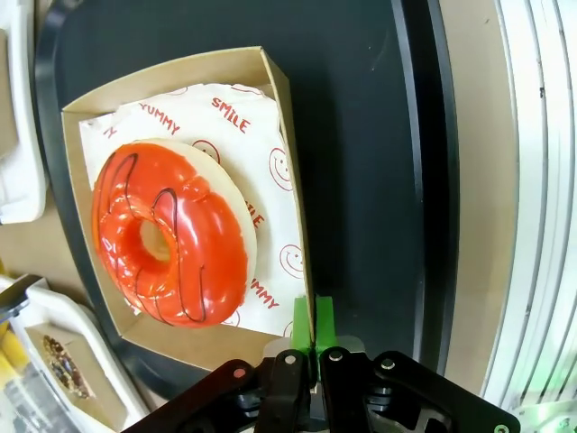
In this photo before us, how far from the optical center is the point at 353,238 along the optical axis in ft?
0.52

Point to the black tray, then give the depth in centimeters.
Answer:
[361,134], 14.2 centimeters

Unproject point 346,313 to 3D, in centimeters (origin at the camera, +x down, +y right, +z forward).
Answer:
(5.1, 3.2, 17.3)

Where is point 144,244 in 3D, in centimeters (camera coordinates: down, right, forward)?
(1.1, -6.9, 14.8)

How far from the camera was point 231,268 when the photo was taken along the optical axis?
0.423ft

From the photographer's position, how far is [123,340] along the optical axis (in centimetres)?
25.6

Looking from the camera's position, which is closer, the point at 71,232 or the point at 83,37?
the point at 83,37

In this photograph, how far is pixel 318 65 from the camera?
0.14m

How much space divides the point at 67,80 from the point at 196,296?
0.654 ft

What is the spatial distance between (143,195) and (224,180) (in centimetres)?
3.4

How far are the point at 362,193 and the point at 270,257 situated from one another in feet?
0.17

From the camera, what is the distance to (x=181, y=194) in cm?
12.0

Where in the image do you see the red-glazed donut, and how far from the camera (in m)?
[170, 234], 0.124 m

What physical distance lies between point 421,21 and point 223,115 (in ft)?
0.31

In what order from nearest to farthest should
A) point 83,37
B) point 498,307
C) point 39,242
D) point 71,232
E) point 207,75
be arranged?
point 207,75, point 498,307, point 83,37, point 71,232, point 39,242

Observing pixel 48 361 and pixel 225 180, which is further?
pixel 48 361

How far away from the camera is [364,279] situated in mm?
163

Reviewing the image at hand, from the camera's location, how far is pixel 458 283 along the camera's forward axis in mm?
145

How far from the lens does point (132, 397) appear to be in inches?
10.49
